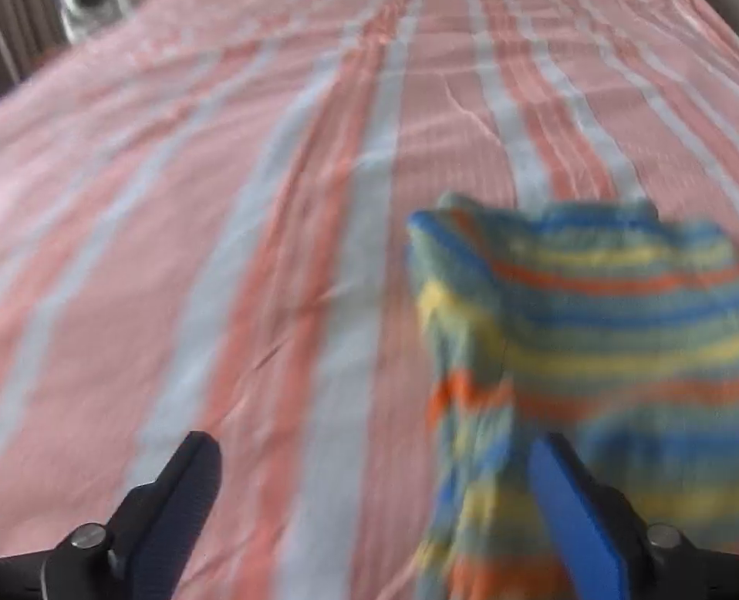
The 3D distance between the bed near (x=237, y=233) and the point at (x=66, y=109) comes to 47.9 cm.
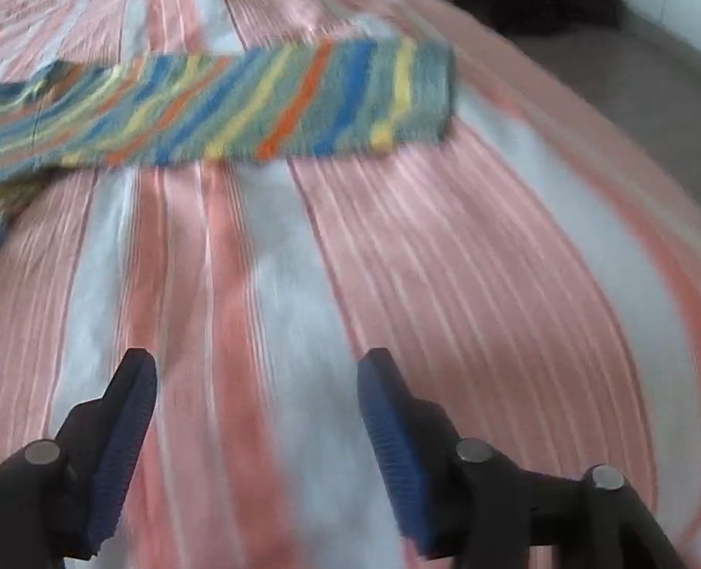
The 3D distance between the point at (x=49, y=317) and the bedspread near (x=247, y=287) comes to 8.8 cm.
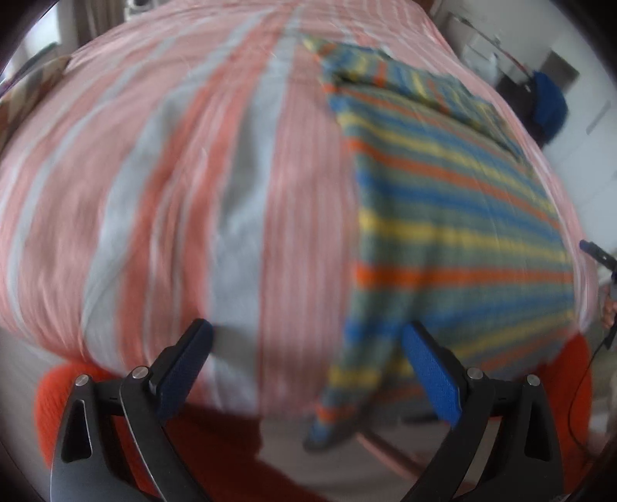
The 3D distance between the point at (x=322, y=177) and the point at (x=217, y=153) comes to 6.1 cm.
